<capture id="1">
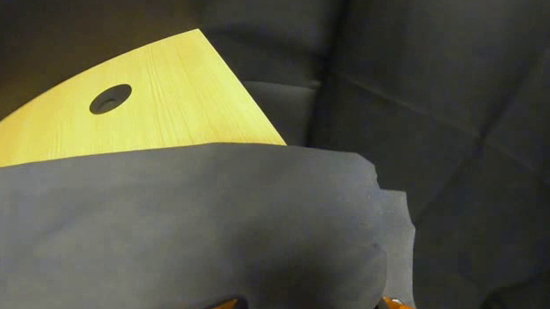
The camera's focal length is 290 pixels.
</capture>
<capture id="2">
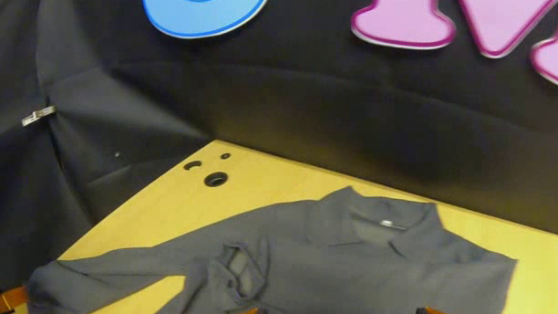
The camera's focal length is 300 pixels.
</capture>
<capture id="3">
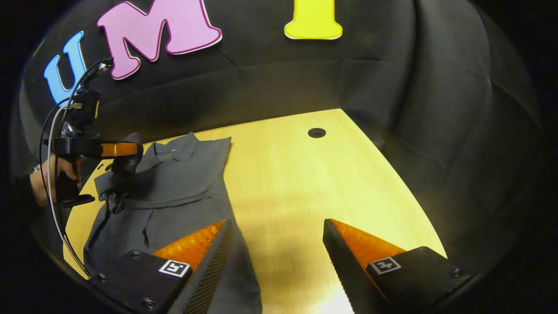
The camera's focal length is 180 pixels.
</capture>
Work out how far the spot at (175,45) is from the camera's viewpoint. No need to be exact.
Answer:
31 centimetres.
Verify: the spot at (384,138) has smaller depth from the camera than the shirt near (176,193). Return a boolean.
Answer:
False
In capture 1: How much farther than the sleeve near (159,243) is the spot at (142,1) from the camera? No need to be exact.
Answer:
12 centimetres.
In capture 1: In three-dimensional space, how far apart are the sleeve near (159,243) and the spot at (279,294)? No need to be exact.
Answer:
That's roughly 8 centimetres.
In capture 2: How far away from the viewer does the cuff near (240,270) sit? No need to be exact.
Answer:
I'd estimate 38 centimetres.
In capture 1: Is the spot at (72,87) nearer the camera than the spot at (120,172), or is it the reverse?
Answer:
the spot at (120,172)
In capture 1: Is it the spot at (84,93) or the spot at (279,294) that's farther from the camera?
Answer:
My answer is the spot at (84,93).
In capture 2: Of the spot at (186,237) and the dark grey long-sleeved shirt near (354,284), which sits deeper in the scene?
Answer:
The spot at (186,237) is further away.
